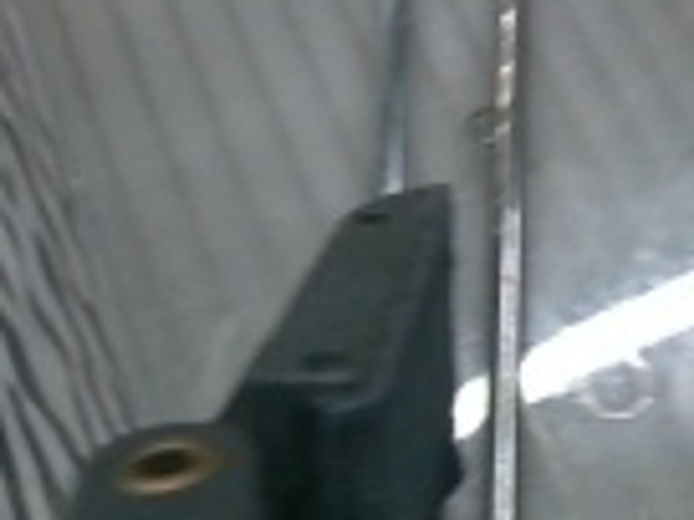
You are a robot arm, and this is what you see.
- the surface at 558,2 camera depth: 22 cm
- estimated 3D distance, the surface at 558,267 to the surface at 574,430: 3 cm
- the surface at 558,267 distance from viewpoint: 20 cm
